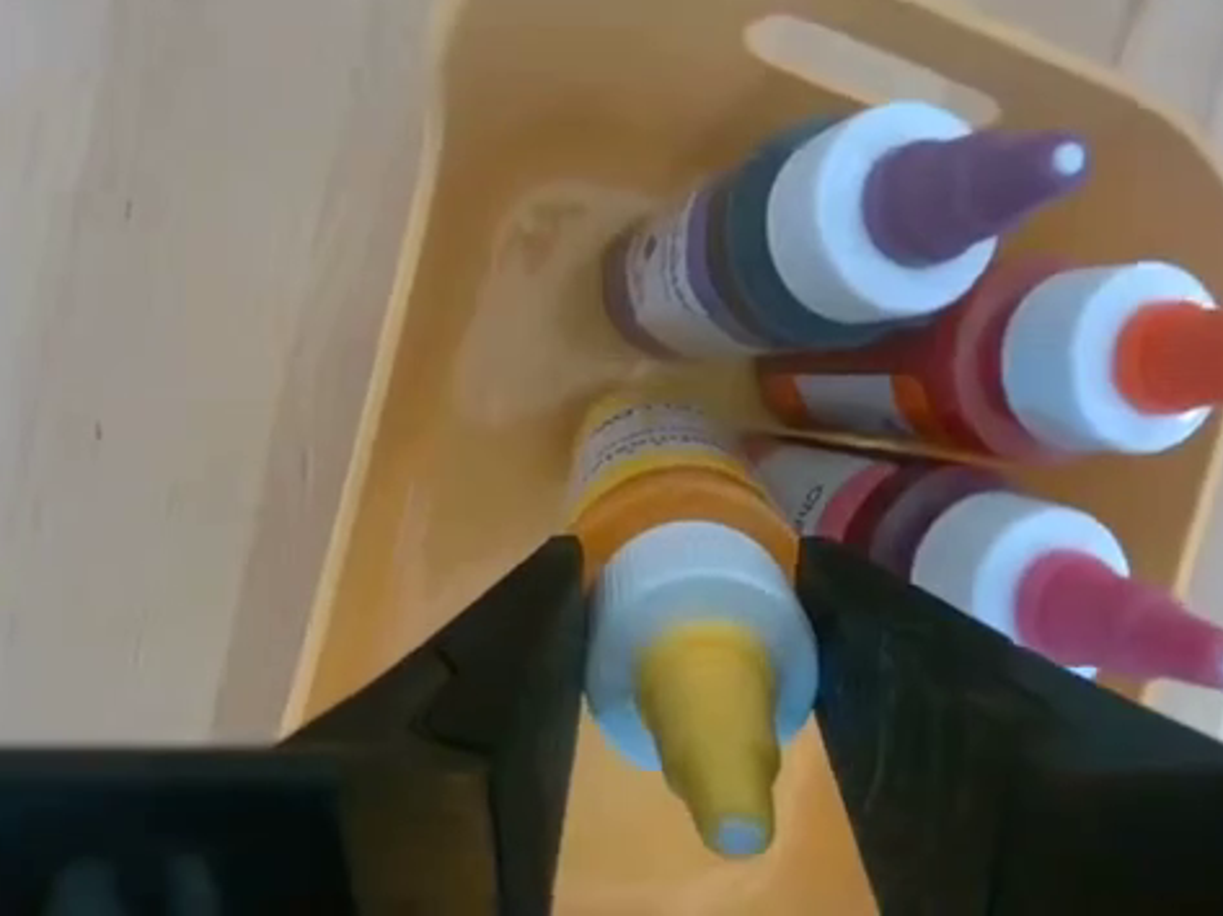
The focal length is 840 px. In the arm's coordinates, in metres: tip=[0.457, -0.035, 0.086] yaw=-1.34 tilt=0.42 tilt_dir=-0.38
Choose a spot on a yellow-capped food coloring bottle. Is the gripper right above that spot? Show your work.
Yellow-capped food coloring bottle: pixel (678, 606)
Going straight down, the gripper lands at: (677, 593)
Error right in the picture: about -0.007 m
Error up in the picture: about 0.003 m
Picture right, in the arm's axes = (cos(yaw), sin(yaw)) = (cos(-1.34), sin(-1.34)) = (0.229, -0.973)
Picture up, in the arm's axes = (-sin(yaw), cos(yaw)) = (0.973, 0.229)
Move = error right * picture right + error up * picture up = -0.007 * (0.229, -0.973) + 0.003 * (0.973, 0.229) = (0.001, 0.007) m
Target = tip + move = (0.457, -0.035) + (0.001, 0.007) = (0.458, -0.028) m
Length of the move = sqrt(0.001^2 + 0.007^2) = 0.007 m
Lined up (within 0.02 m)? 0.007 < 0.02, so yes
